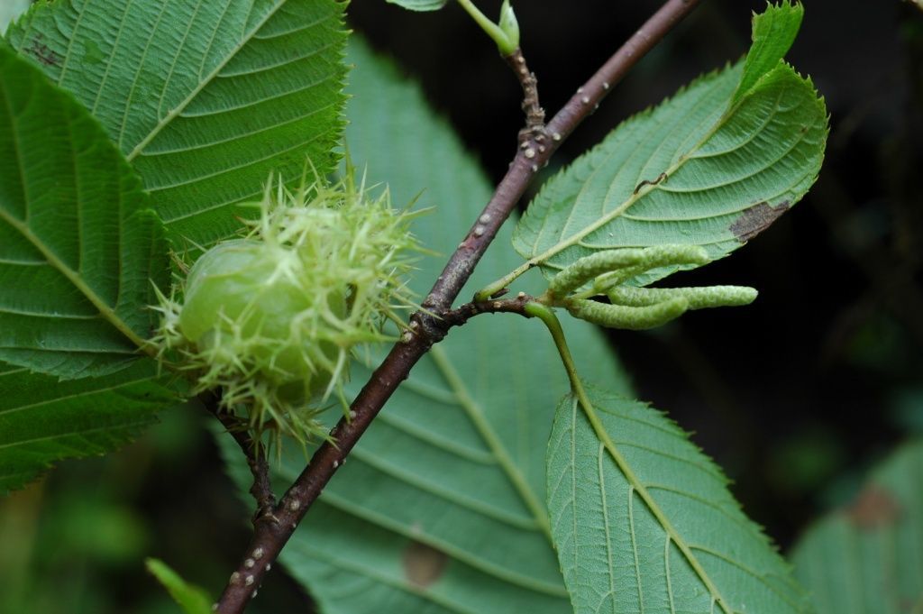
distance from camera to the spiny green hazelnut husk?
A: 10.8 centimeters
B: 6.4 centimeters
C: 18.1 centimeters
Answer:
C: 18.1 centimeters
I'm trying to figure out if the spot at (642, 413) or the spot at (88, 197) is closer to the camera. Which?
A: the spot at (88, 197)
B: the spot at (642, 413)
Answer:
A: the spot at (88, 197)
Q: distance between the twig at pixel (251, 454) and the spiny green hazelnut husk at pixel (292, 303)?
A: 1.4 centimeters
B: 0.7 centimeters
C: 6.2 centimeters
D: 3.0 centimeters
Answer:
D: 3.0 centimeters
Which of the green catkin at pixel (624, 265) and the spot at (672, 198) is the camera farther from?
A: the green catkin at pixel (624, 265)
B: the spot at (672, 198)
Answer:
B: the spot at (672, 198)
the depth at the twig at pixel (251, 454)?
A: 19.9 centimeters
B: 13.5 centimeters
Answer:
A: 19.9 centimeters
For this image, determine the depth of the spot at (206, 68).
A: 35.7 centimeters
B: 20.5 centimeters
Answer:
B: 20.5 centimeters
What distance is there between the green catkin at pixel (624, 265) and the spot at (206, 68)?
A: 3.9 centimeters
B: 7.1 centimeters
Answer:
B: 7.1 centimeters
